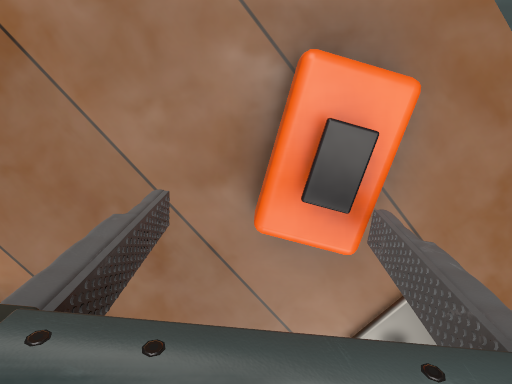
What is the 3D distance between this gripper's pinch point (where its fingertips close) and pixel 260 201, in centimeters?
2.6

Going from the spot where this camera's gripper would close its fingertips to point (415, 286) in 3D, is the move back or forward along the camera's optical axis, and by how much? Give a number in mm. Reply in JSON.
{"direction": "back", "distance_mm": 63}

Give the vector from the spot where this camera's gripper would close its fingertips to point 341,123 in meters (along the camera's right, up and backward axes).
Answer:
(0.042, 0.057, 0.016)

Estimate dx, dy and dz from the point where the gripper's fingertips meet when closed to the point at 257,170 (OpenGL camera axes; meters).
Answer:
(-0.008, 0.033, -0.045)

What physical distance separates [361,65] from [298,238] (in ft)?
0.399

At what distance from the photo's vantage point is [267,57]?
0.229 m

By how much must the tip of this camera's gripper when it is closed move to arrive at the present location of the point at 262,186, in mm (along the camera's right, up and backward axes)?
(-4, 20, -35)

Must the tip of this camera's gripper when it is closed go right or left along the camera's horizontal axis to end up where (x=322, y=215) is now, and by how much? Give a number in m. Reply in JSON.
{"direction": "right", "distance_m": 0.038}

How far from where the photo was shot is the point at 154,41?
228 mm

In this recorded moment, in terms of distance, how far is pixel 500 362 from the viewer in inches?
2.83

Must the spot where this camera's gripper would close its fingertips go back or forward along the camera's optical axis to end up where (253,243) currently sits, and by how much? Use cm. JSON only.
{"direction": "forward", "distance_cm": 6.3}

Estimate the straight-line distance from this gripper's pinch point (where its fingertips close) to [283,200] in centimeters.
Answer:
2.2

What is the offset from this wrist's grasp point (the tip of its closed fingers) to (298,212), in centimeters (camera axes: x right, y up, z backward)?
(2.1, 0.2, -1.9)

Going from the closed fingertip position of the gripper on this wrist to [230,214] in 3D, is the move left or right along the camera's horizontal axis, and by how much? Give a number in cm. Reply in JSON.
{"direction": "left", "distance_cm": 3.0}

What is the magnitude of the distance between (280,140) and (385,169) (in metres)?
0.073

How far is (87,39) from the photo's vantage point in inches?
8.98

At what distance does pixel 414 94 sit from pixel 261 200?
12.0 cm

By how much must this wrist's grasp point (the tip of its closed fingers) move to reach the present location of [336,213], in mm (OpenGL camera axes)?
(47, 1, -18)

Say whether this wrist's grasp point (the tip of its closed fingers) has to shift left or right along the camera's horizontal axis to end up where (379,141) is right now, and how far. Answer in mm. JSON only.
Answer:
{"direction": "right", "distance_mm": 72}

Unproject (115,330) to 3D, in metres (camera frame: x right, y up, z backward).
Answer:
(-0.031, -0.030, -0.071)
